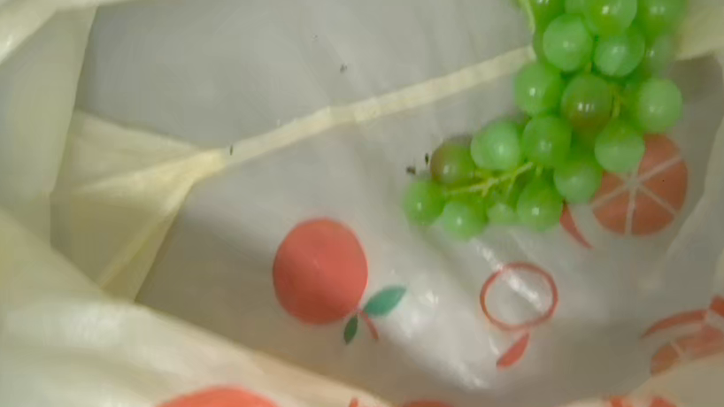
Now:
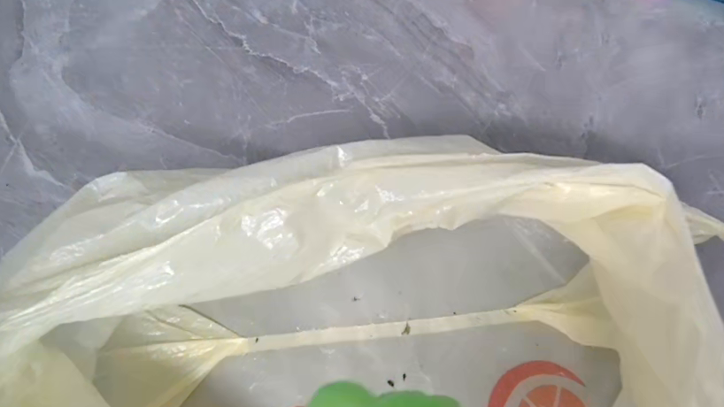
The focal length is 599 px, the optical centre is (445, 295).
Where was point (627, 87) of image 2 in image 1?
out of view
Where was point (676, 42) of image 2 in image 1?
out of view
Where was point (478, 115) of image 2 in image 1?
out of view
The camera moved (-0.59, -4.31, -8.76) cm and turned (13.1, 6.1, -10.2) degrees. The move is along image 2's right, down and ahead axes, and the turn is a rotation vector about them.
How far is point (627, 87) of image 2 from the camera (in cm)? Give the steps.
Match in image 1: out of view, so can't triangulate
Estimated depth ≈ 43.2 cm
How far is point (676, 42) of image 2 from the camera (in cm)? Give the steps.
Match in image 1: out of view, so can't triangulate
Estimated depth ≈ 44.7 cm
